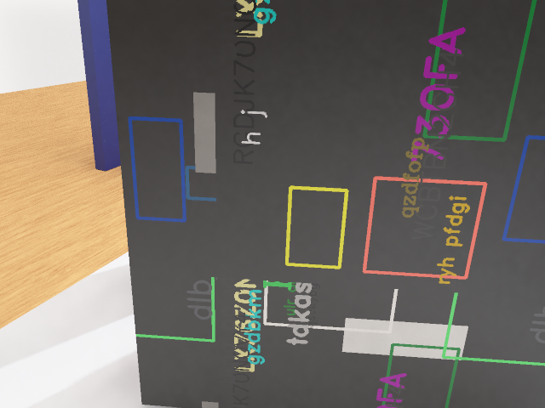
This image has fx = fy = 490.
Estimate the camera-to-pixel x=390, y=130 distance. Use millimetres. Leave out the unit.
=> 183
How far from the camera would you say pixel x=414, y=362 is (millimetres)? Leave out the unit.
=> 221
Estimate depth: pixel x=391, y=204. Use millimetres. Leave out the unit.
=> 194
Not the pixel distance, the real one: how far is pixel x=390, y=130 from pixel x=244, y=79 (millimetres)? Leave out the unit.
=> 57
